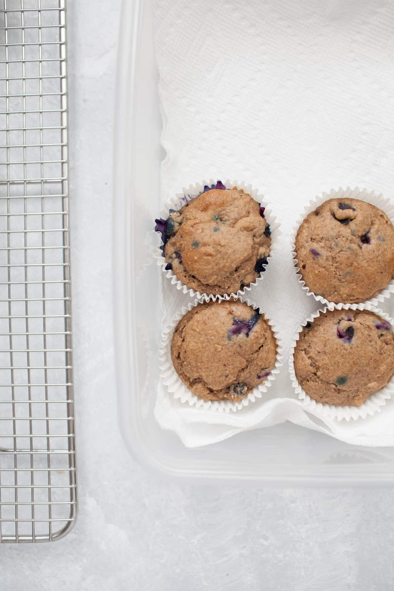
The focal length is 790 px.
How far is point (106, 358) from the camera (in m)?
0.481
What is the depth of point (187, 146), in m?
0.469
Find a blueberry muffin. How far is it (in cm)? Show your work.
Location: (216, 241)
Edges: (166, 261), (266, 221)
Size in pixels = sqrt((266 - 166)**2 + (261 - 221)**2) = 108 px
Real size ~ 5.9 cm
Depth = focal length * real size / size in pixels = 790 * 5.9 / 108 = 43.2 cm
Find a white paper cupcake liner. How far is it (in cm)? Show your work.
Location: (192, 195)
Edges: (164, 272), (262, 195)
Size in pixels = sqrt((262 - 164)**2 + (272 - 195)**2) = 125 px
Real size ~ 7.2 cm
Depth = focal length * real size / size in pixels = 790 * 7.2 / 125 = 45.5 cm
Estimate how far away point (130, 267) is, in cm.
42.7
